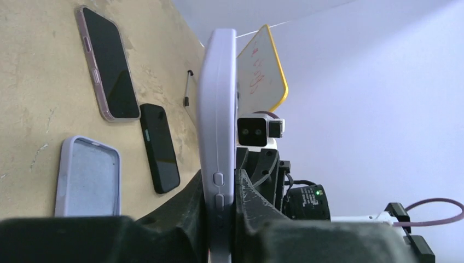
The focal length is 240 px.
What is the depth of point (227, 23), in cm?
84.1
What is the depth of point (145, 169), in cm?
36.1
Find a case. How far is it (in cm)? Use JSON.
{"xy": [89, 175], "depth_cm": 25.2}
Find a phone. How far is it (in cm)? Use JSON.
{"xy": [154, 119], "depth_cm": 39.9}
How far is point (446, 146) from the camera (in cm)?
71.5
